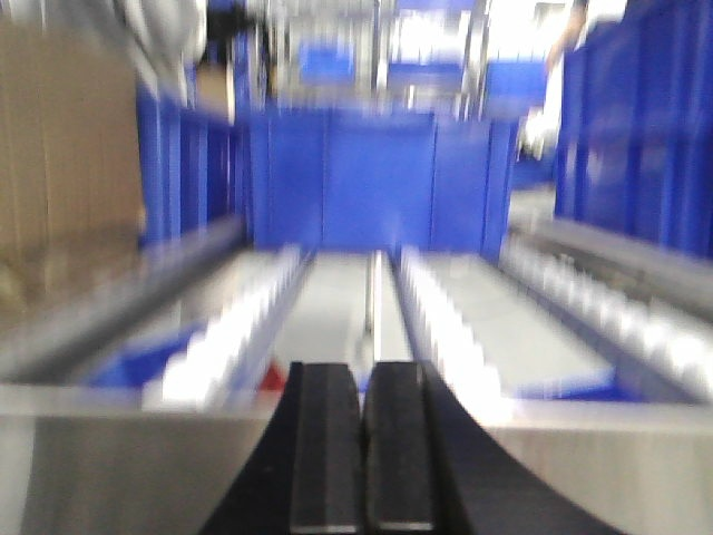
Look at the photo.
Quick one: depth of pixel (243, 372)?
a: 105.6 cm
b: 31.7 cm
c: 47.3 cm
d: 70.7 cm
b
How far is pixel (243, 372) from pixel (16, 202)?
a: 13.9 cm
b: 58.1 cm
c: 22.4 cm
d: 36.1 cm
c
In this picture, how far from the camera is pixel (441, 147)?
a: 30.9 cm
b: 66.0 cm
b
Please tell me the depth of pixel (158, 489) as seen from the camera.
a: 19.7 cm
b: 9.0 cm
a
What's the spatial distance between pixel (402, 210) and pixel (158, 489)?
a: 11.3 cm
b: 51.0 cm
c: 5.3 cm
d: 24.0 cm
b
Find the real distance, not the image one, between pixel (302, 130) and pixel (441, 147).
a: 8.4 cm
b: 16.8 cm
b
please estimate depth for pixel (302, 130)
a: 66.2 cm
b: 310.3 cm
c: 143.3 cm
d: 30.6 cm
a
